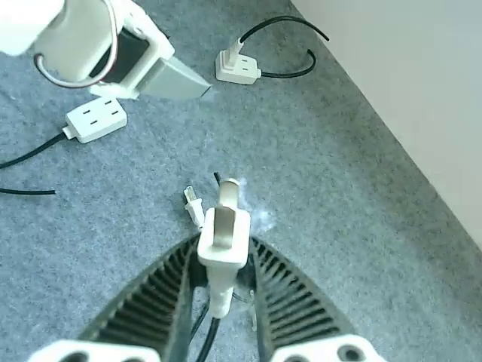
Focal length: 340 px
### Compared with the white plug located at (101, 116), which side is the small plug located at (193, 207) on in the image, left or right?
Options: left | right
right

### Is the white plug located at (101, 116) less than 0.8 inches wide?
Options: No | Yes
No

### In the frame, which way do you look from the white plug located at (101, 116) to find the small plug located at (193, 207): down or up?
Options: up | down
down

